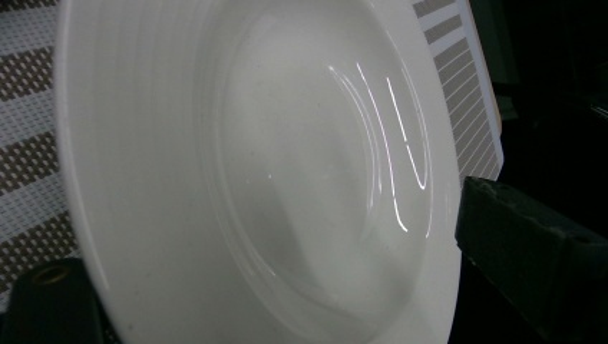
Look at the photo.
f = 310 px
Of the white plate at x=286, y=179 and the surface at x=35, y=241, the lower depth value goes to the surface at x=35, y=241.
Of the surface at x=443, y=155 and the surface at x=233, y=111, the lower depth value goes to the surface at x=233, y=111.
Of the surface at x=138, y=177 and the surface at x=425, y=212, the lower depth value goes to the surface at x=138, y=177.
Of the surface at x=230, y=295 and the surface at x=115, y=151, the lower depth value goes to the surface at x=115, y=151.
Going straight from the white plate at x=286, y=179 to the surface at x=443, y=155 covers 10.0 cm.
